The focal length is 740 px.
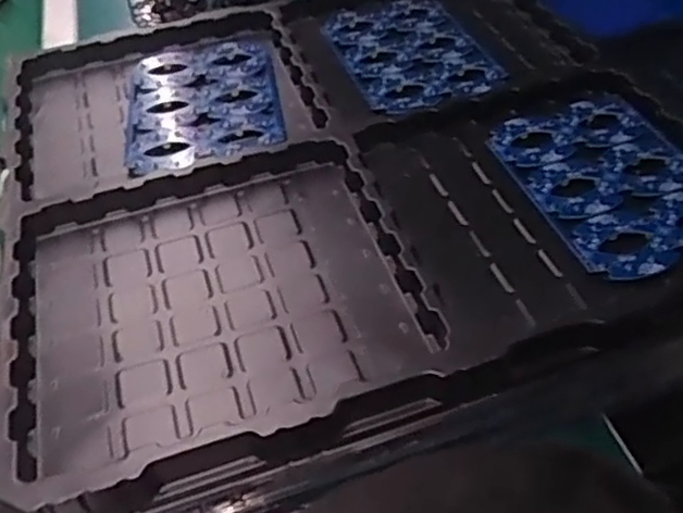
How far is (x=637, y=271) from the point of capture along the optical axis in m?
0.51

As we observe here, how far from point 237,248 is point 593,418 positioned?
0.950 feet

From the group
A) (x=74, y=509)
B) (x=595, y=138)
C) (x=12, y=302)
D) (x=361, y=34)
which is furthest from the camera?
(x=361, y=34)

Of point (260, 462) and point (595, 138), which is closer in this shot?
point (260, 462)

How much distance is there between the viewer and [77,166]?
668 mm

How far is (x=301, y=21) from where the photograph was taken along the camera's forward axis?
0.81m

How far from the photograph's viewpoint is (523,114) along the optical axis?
0.66 metres

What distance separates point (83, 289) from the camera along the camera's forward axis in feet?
1.82

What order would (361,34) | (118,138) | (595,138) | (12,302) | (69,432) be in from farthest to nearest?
(361,34)
(118,138)
(595,138)
(12,302)
(69,432)

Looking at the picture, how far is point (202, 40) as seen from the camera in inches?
31.17

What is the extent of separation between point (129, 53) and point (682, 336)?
60.3cm

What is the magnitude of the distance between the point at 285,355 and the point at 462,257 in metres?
0.15

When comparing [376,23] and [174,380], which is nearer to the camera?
[174,380]

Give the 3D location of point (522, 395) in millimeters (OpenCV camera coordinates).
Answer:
(116, 89, 473)

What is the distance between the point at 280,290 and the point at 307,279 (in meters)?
0.02

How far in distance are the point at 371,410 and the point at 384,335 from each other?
0.211 ft

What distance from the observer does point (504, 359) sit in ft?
1.49

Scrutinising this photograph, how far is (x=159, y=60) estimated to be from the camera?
763 mm

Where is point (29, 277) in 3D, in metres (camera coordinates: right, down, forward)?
(-0.230, 0.015, 0.562)

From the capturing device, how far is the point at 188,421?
18.19 inches

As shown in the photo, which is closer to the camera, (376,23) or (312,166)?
(312,166)

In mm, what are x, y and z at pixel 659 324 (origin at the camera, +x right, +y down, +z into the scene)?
(207, 44, 472)

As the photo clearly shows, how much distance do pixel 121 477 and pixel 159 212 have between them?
25.1cm
